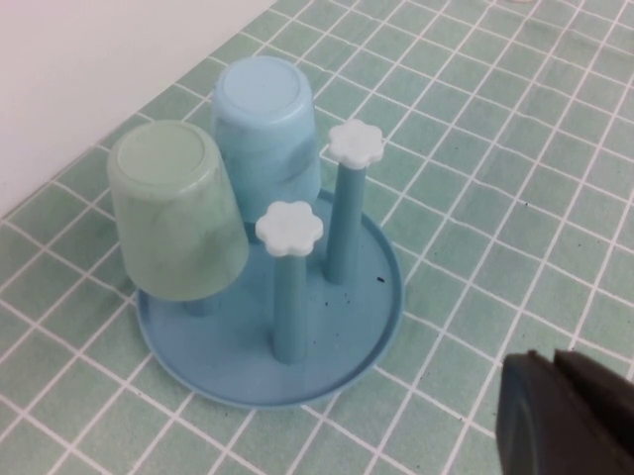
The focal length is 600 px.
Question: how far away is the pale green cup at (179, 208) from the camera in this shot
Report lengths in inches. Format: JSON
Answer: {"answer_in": 12.1}

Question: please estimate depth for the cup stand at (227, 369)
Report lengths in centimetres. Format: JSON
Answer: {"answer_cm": 38.5}

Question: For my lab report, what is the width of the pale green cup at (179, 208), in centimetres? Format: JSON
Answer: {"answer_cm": 6.4}

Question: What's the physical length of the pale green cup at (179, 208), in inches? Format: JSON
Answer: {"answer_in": 4.1}

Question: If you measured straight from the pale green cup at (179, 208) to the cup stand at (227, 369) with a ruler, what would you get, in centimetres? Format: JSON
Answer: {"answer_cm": 12.5}

